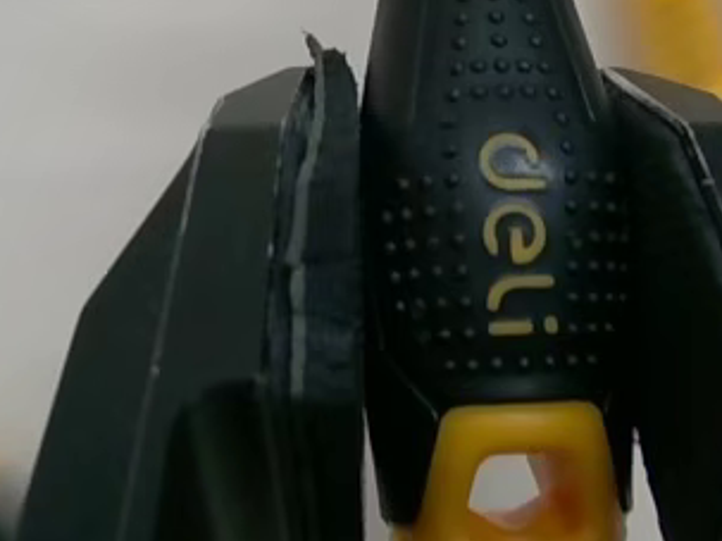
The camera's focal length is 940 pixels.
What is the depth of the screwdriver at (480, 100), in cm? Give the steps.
Actual span ≈ 2.1 cm
Edges: (366, 102), (607, 99)
Apparent span = √((607 - 366)² + (102 - 99)²) = 241 px
Depth = focal length × actual span / apparent span = 940 × 2.1 / 241 = 8.2 cm
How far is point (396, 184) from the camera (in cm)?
7.7
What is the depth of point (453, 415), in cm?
7.1
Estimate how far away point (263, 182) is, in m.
0.07
